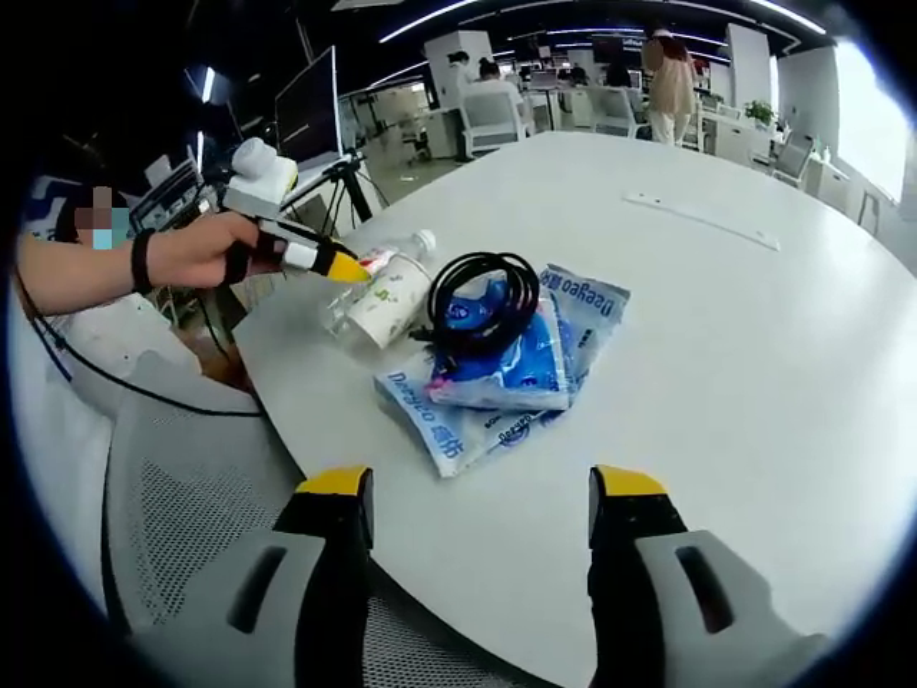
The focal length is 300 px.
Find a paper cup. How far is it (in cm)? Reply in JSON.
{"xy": [383, 311], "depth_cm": 26.7}
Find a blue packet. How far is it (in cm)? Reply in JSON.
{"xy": [460, 436], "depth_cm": 20.6}
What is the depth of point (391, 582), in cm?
14.6
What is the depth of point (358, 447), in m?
0.222
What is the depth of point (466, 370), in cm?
23.4
